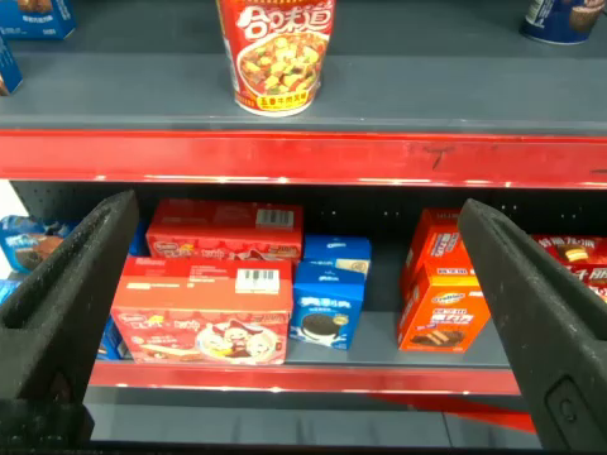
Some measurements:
A string stretched from the spot at pixel (191, 281) to the spot at pixel (89, 243) would measure 17.0 in.
From where the picture was taken, the spot at pixel (411, 57) is about 16.1 in away.
The picture puts the spot at pixel (191, 281) at a depth of 20.2 in.
Seen from the camera, of the spot at pixel (196, 268) and the spot at pixel (338, 169) the further one is the spot at pixel (196, 268).
The camera sees the spot at pixel (89, 243) at a depth of 3.8 in.
The estimated distance from the spot at pixel (338, 169) to the spot at pixel (600, 25) is 14.9 in.
